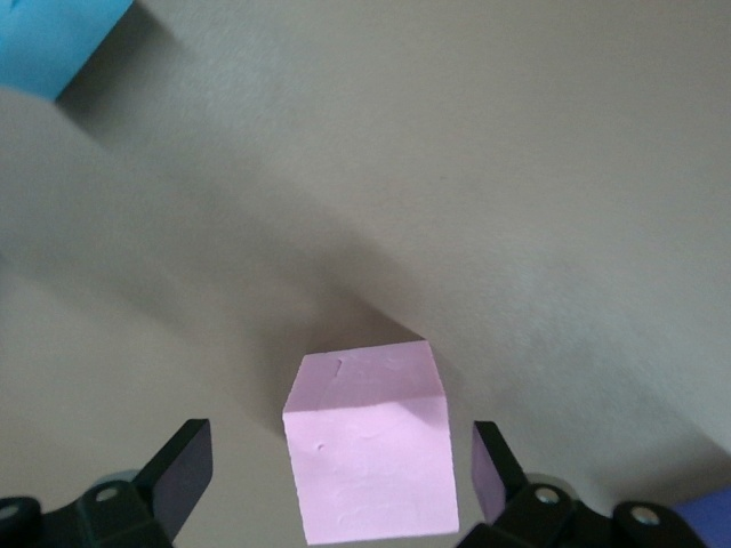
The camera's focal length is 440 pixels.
The sideways correction needed to align the end effector with the pink block at pixel 368,444 is 10 millimetres right.
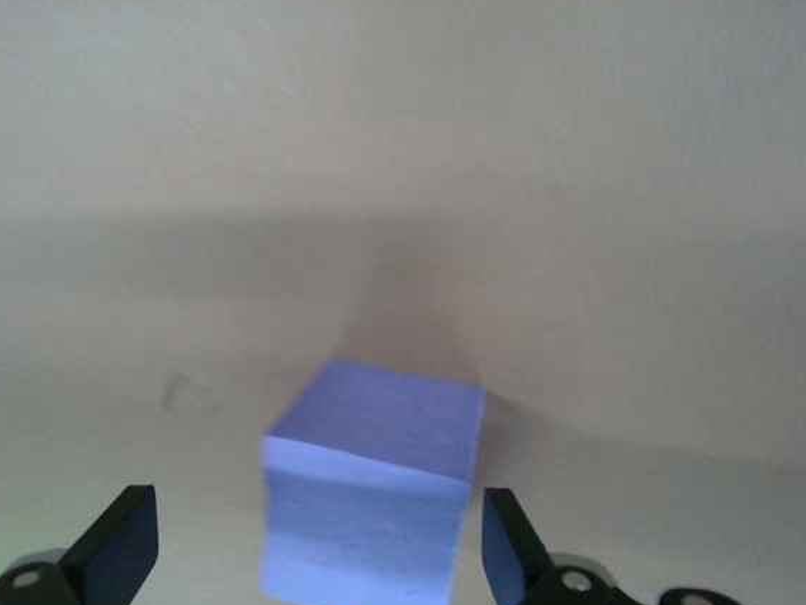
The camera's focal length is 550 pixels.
The sideways correction needed to align the end effector with the purple cube at pixel 371,510 is 15 millimetres right.
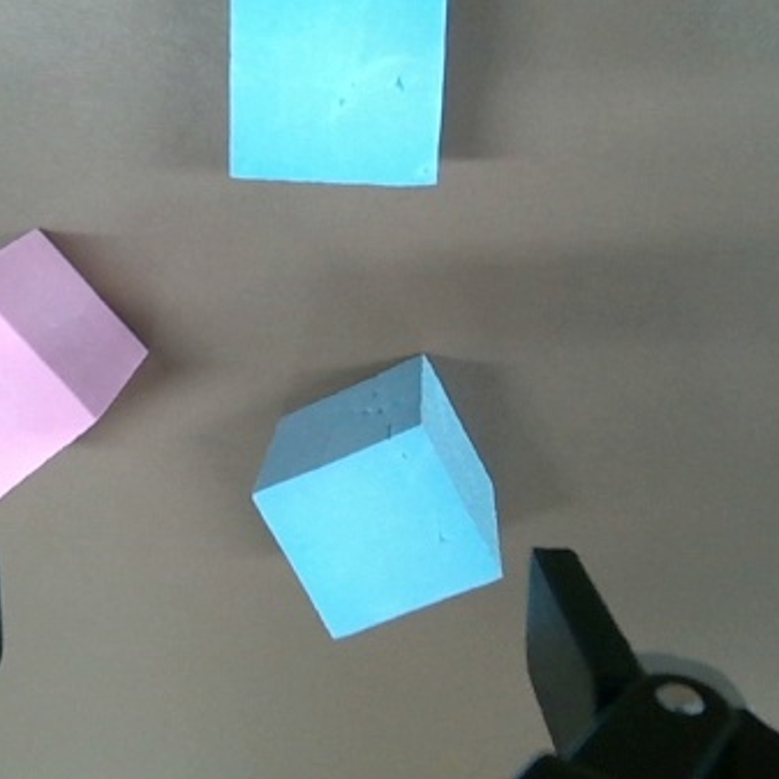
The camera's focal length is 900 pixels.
The sideways correction needed to align the end effector with the tilted blue block at pixel 377,498 is 29 millimetres right.
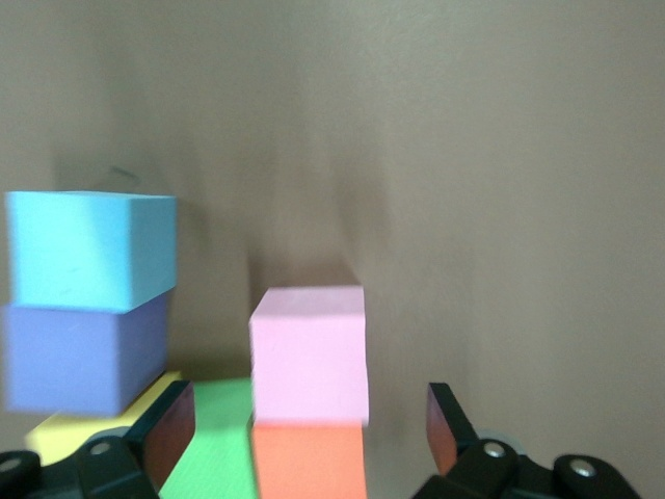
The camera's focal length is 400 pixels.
The sideways correction needed to align the end effector with the blue cube at pixel 92,251 is 109 millimetres left.
